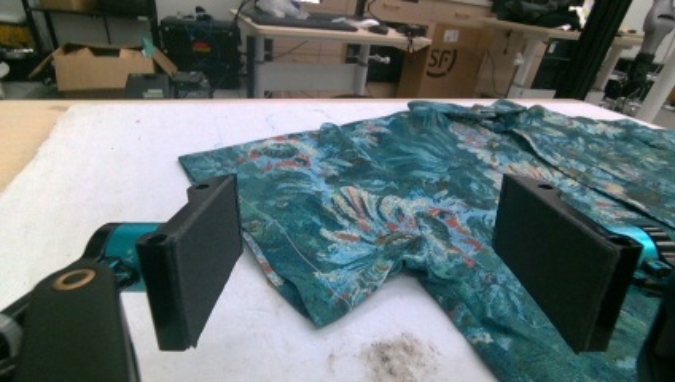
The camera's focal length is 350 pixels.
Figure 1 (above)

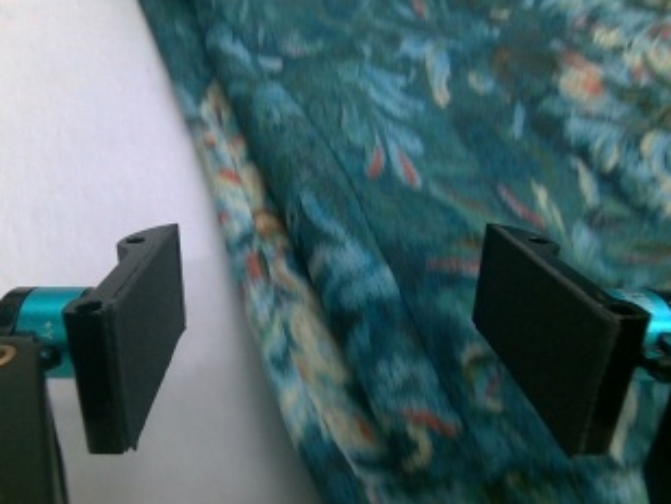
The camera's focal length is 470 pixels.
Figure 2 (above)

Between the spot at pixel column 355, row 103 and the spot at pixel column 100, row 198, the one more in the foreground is the spot at pixel column 100, row 198.
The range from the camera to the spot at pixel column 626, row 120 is 18.3 cm.
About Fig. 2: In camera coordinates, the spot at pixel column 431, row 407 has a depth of 10.8 cm.
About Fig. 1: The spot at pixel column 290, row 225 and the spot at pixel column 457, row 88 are 295.1 cm apart.
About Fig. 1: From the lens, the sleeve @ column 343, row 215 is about 22.5 cm away.
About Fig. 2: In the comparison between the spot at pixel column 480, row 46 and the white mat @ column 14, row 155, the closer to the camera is the white mat @ column 14, row 155.
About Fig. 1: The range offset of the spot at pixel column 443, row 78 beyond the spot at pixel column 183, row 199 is 250.7 cm.
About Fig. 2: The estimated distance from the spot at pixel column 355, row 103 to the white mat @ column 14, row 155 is 10.6 cm.
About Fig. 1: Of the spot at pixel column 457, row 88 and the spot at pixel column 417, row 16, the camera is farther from the spot at pixel column 457, row 88.
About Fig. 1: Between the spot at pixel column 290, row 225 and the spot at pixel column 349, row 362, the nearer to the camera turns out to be the spot at pixel column 349, row 362.
